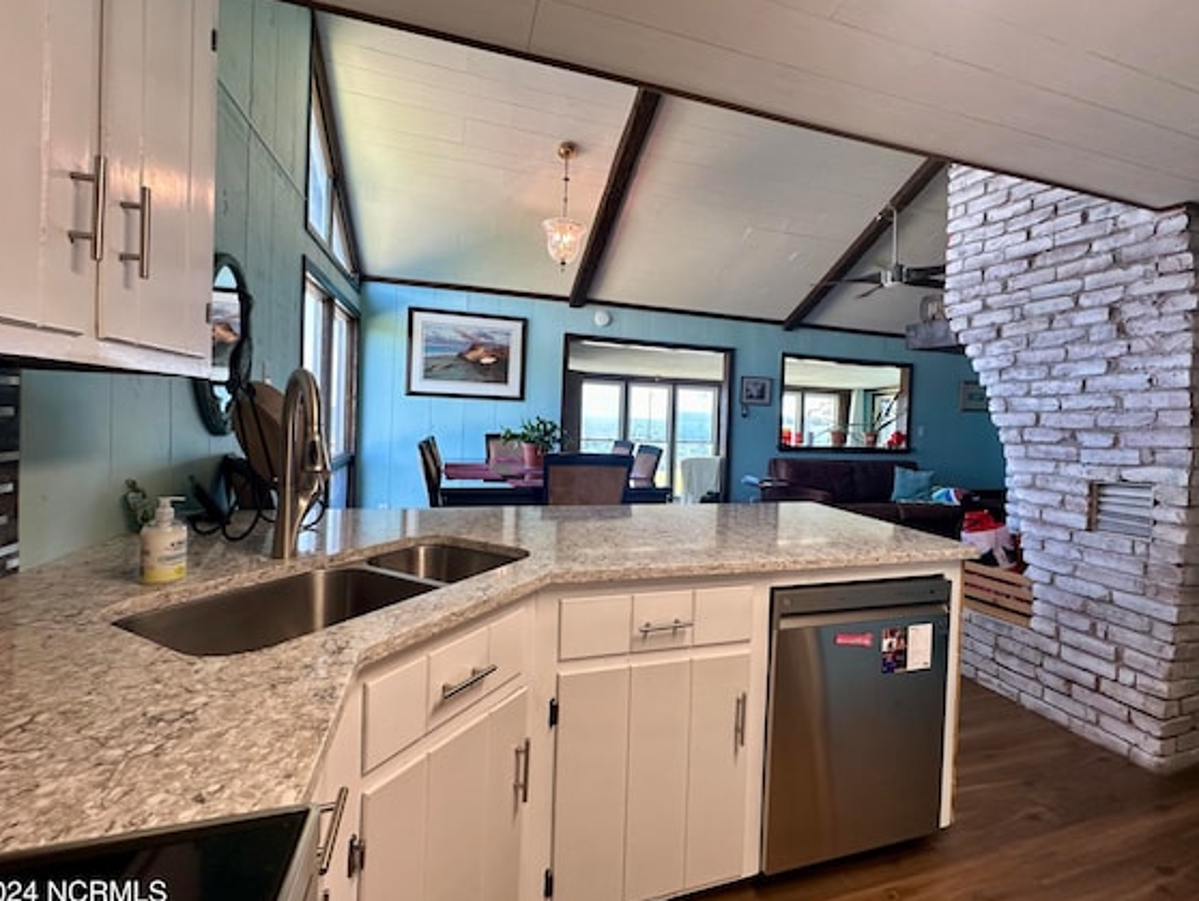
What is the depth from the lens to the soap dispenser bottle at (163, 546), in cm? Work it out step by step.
Edge pixels: (163, 496), (163, 584)
Physical span parallel to the image plane ≈ 16.9 cm
Apparent span = 584 − 496 = 88 px
Focal length ≈ 600 px
Distance from the camera = focal length × physical span ÷ apparent span = 600 × 16.9 ÷ 88 = 115.2 cm
